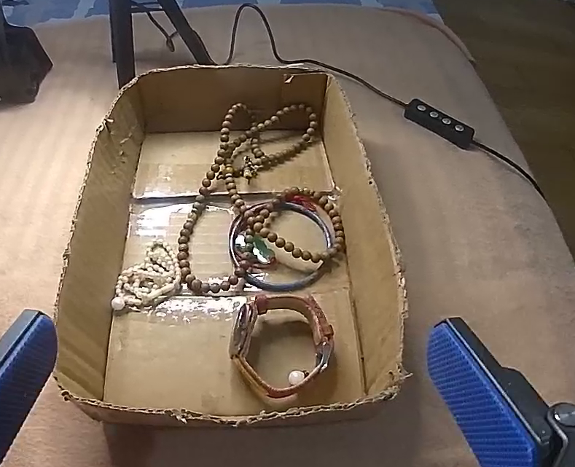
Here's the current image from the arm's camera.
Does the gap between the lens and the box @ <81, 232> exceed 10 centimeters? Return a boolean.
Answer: true
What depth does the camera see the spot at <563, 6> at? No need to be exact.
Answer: approx. 149 centimeters
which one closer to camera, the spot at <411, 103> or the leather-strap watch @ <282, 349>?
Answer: the leather-strap watch @ <282, 349>
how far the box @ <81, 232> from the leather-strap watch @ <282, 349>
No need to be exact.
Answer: approx. 14 centimeters
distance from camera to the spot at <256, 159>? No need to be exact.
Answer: approx. 35 centimeters
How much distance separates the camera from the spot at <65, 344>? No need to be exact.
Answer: approx. 21 centimeters
